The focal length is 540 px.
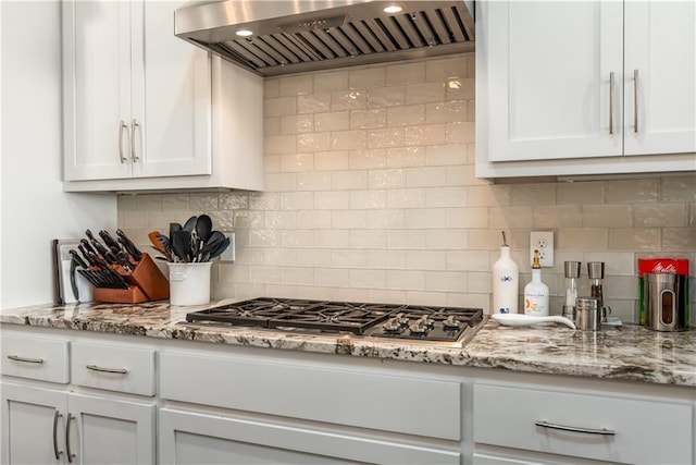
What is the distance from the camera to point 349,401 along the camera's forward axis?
1469mm

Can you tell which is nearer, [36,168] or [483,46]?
[483,46]

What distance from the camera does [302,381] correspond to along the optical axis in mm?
1521

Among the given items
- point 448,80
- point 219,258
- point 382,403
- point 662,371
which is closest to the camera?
point 662,371

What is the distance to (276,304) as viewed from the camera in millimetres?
2072

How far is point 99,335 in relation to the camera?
6.07 ft

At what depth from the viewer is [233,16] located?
1715mm

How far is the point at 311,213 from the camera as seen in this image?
7.38ft

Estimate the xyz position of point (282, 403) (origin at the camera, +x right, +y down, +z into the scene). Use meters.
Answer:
(-0.19, 0.49, 1.54)

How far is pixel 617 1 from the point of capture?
1508 millimetres

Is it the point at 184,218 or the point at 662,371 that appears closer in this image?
the point at 662,371

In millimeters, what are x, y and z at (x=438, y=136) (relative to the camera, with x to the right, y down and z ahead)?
(344, -363, 2039)

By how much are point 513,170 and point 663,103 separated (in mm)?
429

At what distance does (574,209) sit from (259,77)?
4.48ft

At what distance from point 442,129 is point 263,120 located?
0.78 metres

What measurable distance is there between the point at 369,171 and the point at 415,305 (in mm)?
557

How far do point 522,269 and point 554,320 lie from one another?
0.97 feet

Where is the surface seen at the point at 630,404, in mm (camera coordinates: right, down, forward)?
(645, 393, 1229)

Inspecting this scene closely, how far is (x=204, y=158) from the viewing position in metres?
2.05

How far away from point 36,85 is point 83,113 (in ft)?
0.69

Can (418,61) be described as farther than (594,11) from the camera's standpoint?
Yes

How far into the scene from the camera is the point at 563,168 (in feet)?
5.21

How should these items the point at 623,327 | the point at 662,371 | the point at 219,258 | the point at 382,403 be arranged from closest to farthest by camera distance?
the point at 662,371, the point at 382,403, the point at 623,327, the point at 219,258
